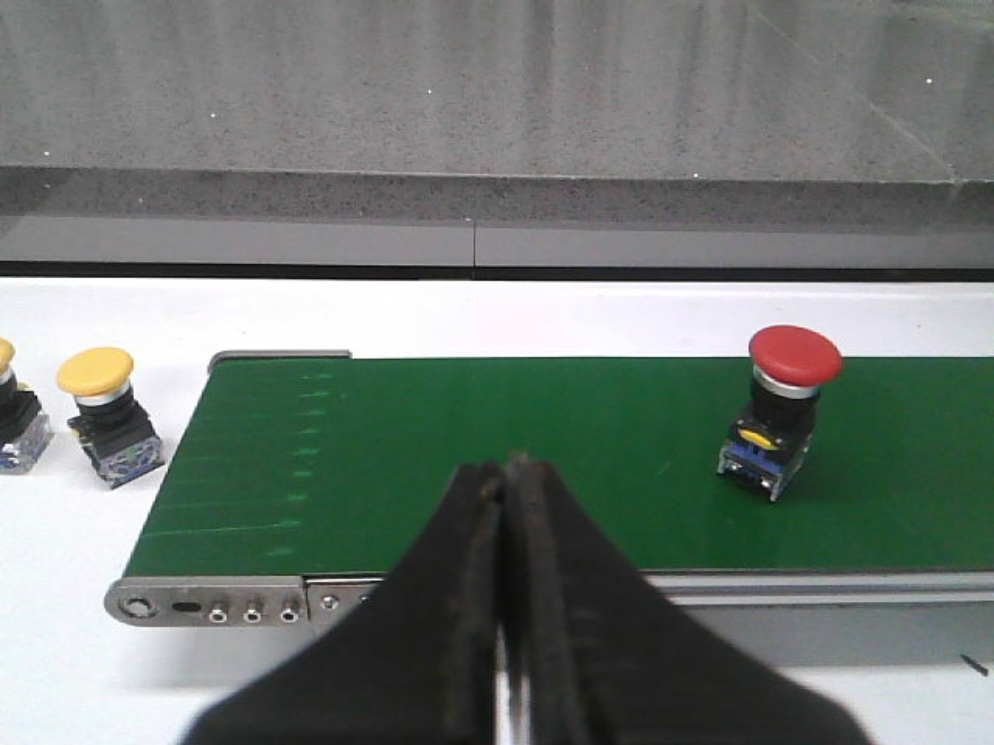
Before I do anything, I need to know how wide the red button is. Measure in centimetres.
Measured across, the red button comes to 3.8 cm.
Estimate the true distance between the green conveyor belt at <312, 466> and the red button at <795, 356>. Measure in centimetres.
Taking depth into account, the green conveyor belt at <312, 466> and the red button at <795, 356> are 23.0 cm apart.
